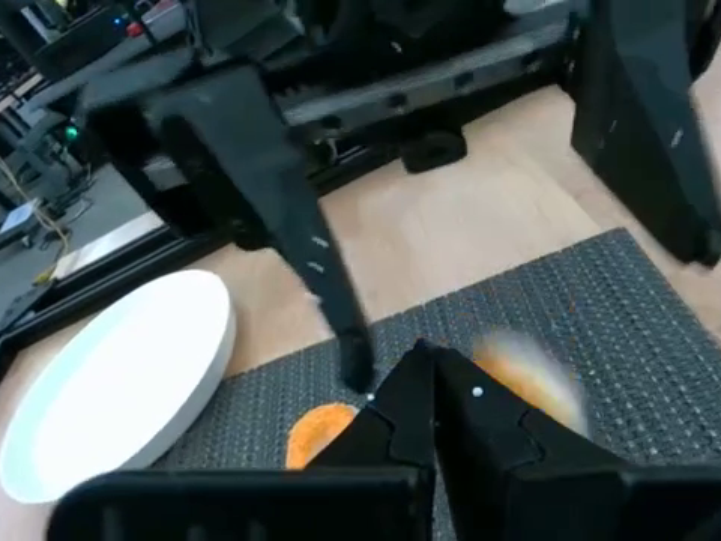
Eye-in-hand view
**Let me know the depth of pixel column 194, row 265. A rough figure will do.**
about 0.48 m

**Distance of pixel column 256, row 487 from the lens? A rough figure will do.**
about 0.03 m

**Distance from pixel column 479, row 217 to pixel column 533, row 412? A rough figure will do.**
about 0.28 m

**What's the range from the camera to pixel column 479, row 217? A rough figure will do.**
about 0.33 m

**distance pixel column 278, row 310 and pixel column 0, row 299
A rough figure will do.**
about 3.67 m

